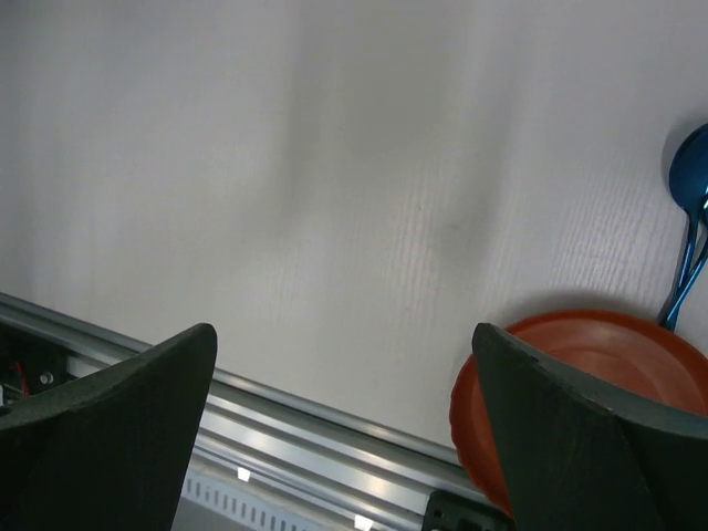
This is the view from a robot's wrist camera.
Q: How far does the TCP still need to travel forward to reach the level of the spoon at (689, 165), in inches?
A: 4.7 inches
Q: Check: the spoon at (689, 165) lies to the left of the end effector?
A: Nope
